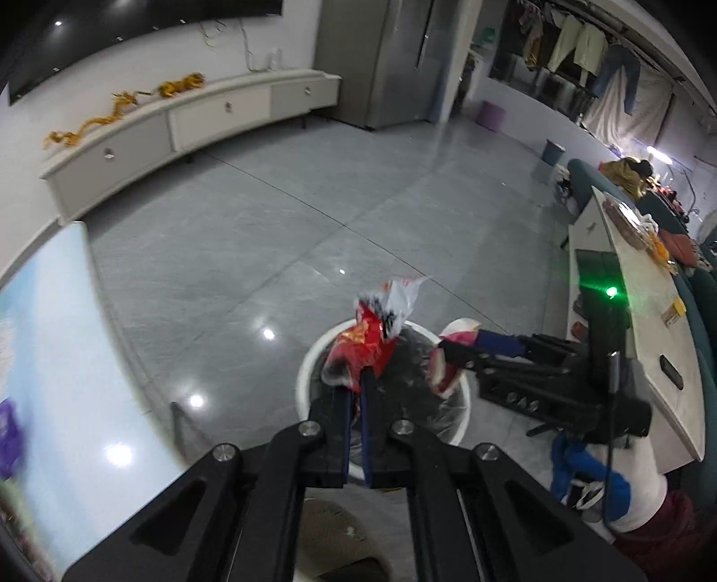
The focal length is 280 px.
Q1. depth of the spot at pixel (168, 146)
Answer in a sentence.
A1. The camera sees the spot at pixel (168, 146) at a depth of 89.4 cm.

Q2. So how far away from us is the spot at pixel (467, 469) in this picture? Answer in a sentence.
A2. The spot at pixel (467, 469) appears at a camera distance of 6.2 cm.

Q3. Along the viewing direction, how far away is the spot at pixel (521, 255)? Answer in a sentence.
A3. Seen from the camera, the spot at pixel (521, 255) lies at a depth of 105.6 cm.

